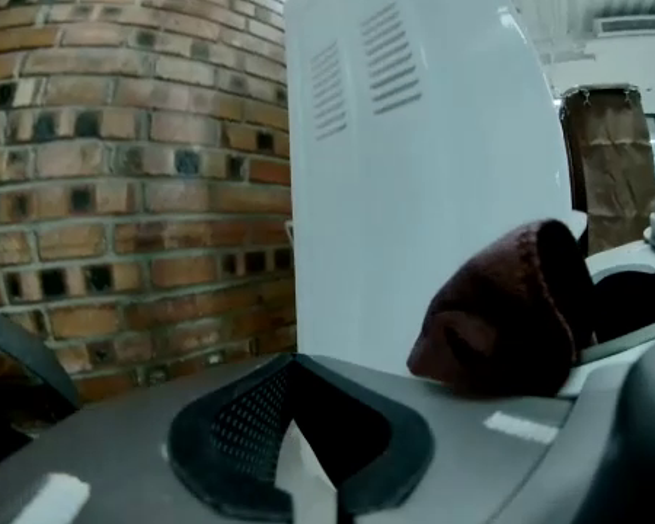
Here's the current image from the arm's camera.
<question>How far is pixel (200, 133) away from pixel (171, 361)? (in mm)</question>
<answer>406 mm</answer>
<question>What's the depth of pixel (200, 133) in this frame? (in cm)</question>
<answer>30 cm</answer>
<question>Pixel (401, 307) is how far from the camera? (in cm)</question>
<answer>19 cm</answer>
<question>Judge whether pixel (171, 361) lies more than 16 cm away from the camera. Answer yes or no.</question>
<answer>yes</answer>
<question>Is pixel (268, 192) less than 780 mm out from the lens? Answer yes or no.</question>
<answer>yes</answer>
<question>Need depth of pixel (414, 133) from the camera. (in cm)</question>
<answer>16 cm</answer>
